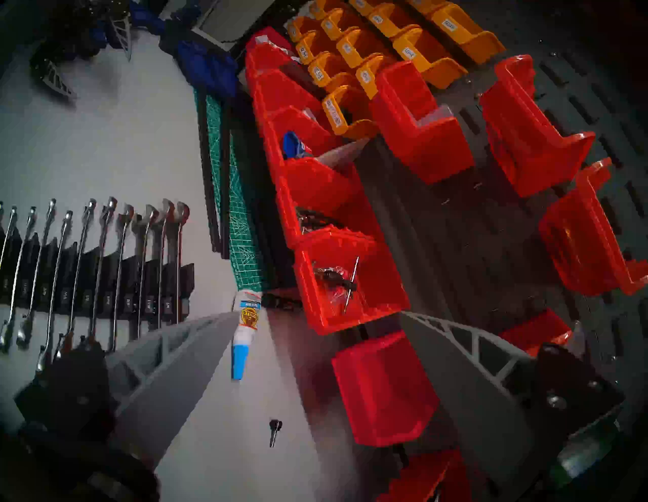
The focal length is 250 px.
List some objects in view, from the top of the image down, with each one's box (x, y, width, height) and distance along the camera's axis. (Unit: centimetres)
- yellow plastic bin: [368, 3, 51, 36]; 38.9 cm
- yellow plastic bin: [430, 4, 75, 60]; 28.3 cm
- yellow plastic bin: [321, 7, 40, 33]; 45.7 cm
- yellow plastic bin: [393, 28, 75, 61]; 31.0 cm
- yellow plastic bin: [336, 29, 50, 39]; 42.7 cm
- yellow plastic bin: [355, 54, 41, 45]; 37.3 cm
- red plastic bin: [480, 55, 115, 142]; 18.8 cm
- red plastic bin: [371, 62, 103, 122]; 27.7 cm
- yellow plastic bin: [322, 85, 56, 55]; 43.9 cm
- green cutting mat: [207, 96, 61, 196]; 36.3 cm
- silver wrench: [88, 197, 29, 144]; 22.9 cm
- silver wrench: [107, 204, 27, 148]; 24.3 cm
- red plastic bin: [294, 227, 116, 108]; 37.5 cm
- white blue glue tube: [232, 290, 29, 90]; 31.0 cm
- red plastic bin: [332, 331, 107, 116]; 24.5 cm

